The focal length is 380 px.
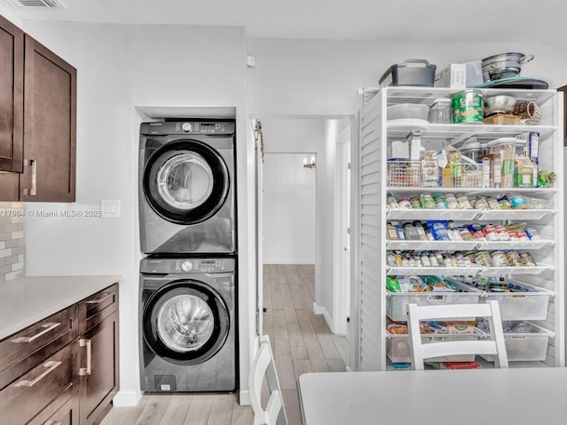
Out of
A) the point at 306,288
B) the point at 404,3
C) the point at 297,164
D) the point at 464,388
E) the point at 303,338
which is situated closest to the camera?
the point at 464,388

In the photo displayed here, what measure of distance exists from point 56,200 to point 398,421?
211cm

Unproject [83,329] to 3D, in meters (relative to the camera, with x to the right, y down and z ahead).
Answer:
(-1.07, 0.63, 2.01)

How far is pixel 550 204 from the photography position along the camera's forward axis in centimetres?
241

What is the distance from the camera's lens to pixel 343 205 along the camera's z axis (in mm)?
3928

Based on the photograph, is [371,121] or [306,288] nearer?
[371,121]

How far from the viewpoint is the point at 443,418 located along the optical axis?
3.61 feet

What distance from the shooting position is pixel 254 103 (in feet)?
9.14

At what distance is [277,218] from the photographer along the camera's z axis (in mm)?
8179

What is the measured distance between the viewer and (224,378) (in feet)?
8.48

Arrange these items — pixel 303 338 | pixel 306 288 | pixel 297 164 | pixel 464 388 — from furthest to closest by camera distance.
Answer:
1. pixel 297 164
2. pixel 306 288
3. pixel 303 338
4. pixel 464 388

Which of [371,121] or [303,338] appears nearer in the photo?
[371,121]

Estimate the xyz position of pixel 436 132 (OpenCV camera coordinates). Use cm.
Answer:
(100, -53, 251)

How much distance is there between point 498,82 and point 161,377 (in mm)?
2913

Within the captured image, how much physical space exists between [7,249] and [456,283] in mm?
2903

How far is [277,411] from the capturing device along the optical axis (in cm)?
107

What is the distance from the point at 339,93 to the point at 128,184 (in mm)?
1629

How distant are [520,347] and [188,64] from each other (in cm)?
280

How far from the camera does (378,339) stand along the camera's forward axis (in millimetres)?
2344

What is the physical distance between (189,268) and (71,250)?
776 millimetres

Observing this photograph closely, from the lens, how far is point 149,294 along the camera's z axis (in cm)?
254

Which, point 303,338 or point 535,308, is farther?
point 303,338

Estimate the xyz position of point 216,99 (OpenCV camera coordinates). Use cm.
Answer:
(-44, -75, 250)
